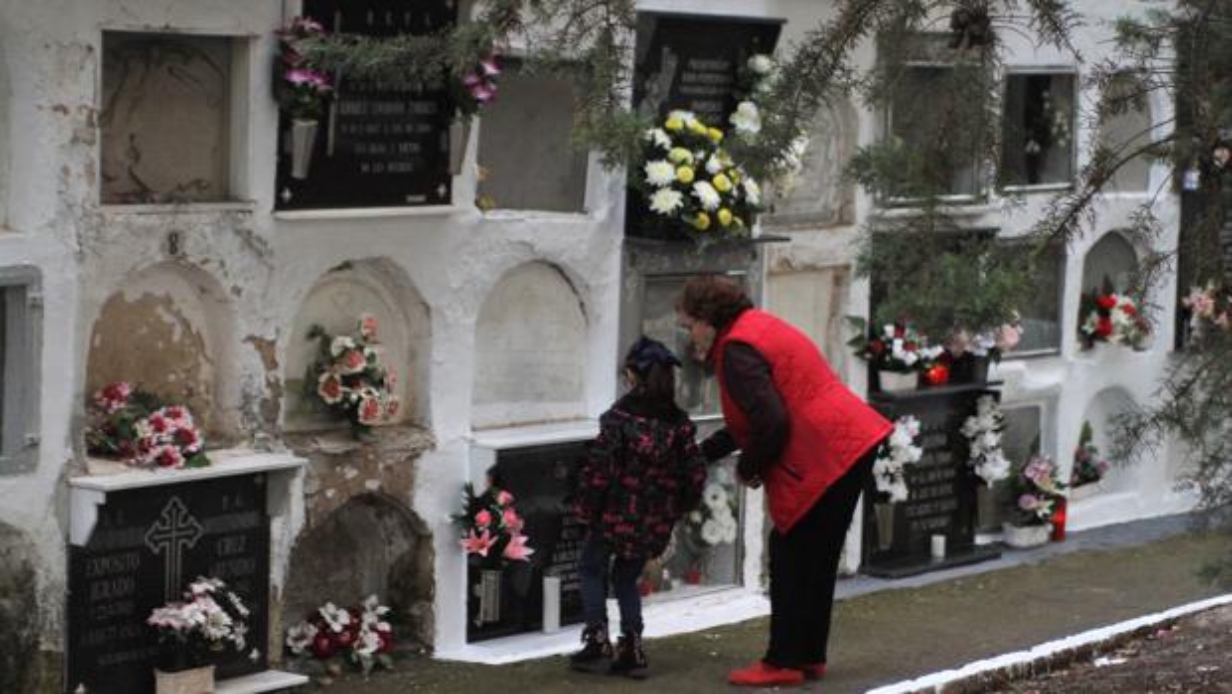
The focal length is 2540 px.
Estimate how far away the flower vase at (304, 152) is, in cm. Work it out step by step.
Edge pixels: (306, 119), (294, 179)
True size: about 23.4 cm
Size in pixels = sqrt((306 - 294)^2 + (179 - 119)^2) = 61 px
Depth = focal length * true size / size in pixels = 2540 * 23.4 / 61 = 974.4 cm
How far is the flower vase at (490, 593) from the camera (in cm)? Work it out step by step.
Edge pixels: (489, 569), (487, 624)
True size: about 23.3 cm
Size in pixels = sqrt((489 - 487)^2 + (624 - 569)^2) = 55 px
Depth = focal length * true size / size in pixels = 2540 * 23.3 / 55 = 1076.0 cm
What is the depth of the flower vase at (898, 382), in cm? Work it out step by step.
Edge pixels: (878, 381), (918, 382)
True size: about 20.9 cm
Size in pixels = sqrt((918 - 878)^2 + (382 - 381)^2) = 40 px
Depth = focal length * true size / size in pixels = 2540 * 20.9 / 40 = 1327.2 cm
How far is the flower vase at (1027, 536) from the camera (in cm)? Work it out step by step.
Edge pixels: (1002, 536), (1051, 536)
True size: about 27.1 cm
Size in pixels = 1051 - 1002 = 49 px
Depth = focal length * true size / size in pixels = 2540 * 27.1 / 49 = 1404.8 cm
